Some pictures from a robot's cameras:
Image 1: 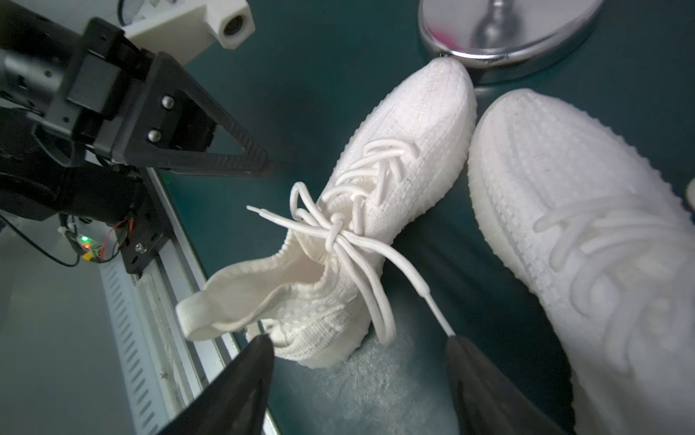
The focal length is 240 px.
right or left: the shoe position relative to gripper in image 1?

Right

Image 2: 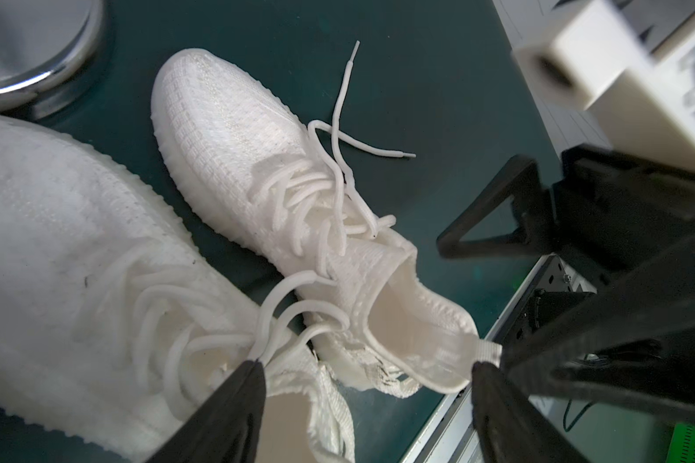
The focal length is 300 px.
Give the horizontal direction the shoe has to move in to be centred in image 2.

Right

